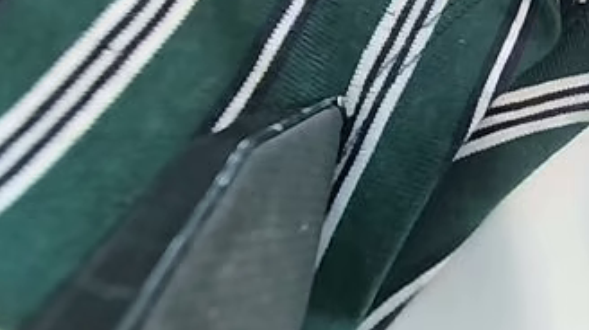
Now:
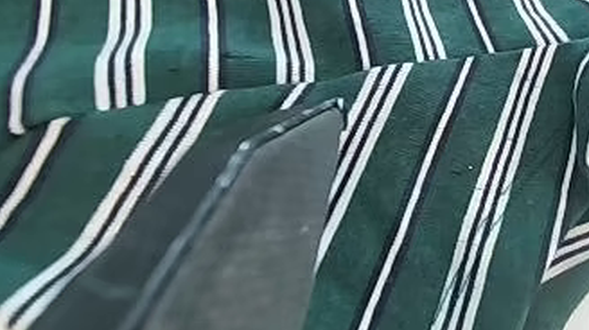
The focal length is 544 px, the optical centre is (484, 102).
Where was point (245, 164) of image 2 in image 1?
on the gripper
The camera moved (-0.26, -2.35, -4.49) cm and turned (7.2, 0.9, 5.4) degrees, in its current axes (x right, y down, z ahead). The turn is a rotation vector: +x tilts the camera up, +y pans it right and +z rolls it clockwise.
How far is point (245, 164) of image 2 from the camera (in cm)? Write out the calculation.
Match in image 1: it moves with the camera, so can't triangulate
Depth by eye: about 6.9 cm
